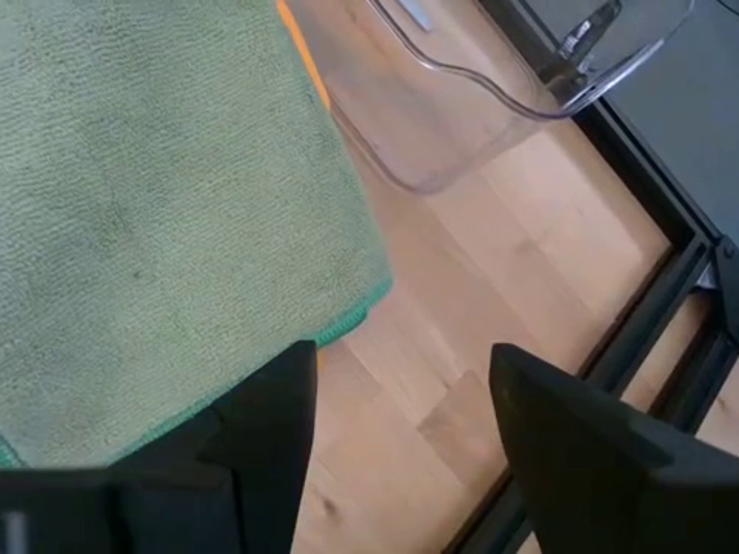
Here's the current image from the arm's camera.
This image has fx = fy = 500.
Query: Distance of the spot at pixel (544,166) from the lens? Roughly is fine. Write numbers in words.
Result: thirty-four centimetres
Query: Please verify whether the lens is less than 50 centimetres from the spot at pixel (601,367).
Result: yes
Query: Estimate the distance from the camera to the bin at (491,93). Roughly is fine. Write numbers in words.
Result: thirty-four centimetres
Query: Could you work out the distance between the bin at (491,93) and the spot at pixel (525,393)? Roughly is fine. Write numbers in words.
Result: thirty centimetres
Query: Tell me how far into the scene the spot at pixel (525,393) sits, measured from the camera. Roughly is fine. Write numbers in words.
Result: nine centimetres
